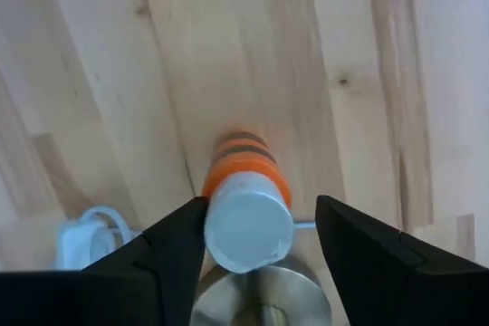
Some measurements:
The real width of the white cap @ (248, 230) is roughly 1.0 inches.
